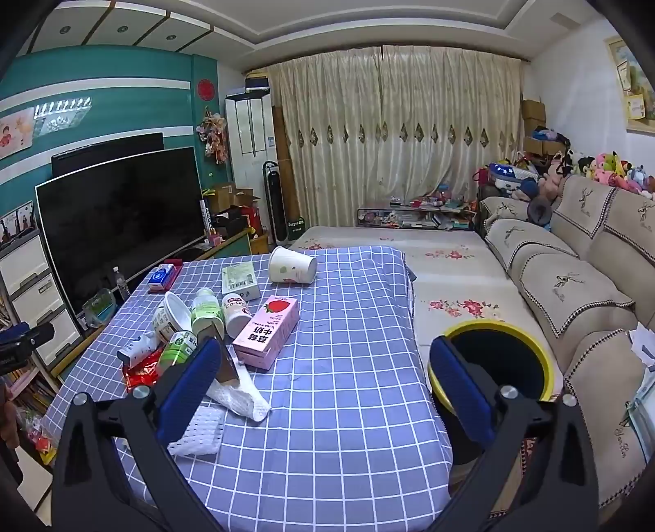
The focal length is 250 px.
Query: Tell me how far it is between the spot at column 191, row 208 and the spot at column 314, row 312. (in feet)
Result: 6.4
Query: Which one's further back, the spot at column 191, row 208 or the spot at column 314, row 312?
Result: spot at column 191, row 208
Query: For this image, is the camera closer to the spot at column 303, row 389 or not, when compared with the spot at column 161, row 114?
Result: yes
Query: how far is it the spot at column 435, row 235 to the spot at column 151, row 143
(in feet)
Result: 8.5
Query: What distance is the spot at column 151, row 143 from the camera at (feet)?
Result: 4.8
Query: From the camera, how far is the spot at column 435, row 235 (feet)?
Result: 7.1
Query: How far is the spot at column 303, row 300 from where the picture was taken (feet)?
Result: 1.5
